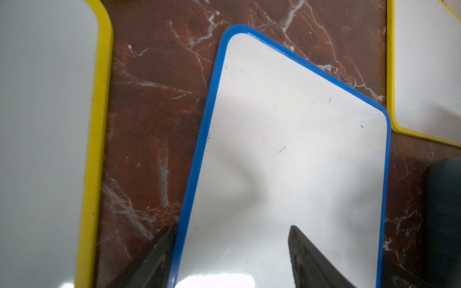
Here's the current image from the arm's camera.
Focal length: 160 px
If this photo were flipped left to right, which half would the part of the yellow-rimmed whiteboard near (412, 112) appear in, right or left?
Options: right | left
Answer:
left
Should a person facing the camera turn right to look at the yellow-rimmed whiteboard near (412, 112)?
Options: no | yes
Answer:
no
